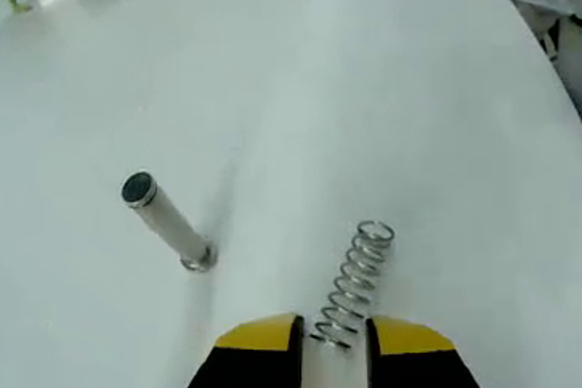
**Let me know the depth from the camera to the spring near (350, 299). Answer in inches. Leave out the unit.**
4.9

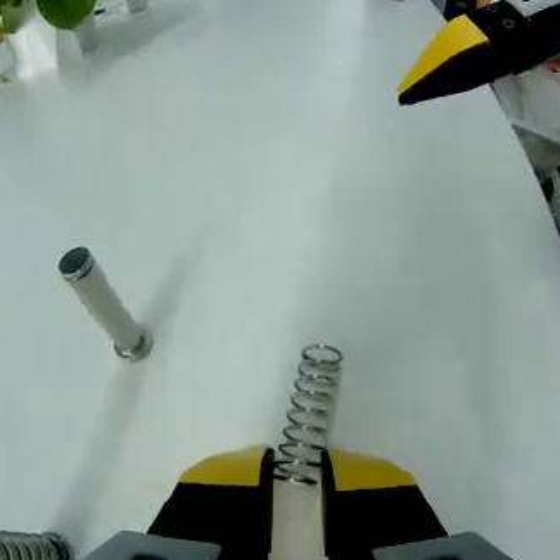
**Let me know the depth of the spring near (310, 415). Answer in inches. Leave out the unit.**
5.2

